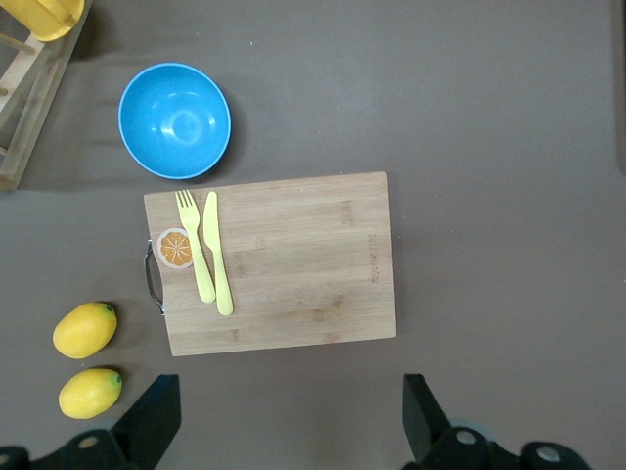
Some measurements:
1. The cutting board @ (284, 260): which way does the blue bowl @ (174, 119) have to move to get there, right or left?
Right
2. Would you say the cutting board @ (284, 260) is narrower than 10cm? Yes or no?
No
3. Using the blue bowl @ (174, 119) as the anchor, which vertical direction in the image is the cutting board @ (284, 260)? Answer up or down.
Down
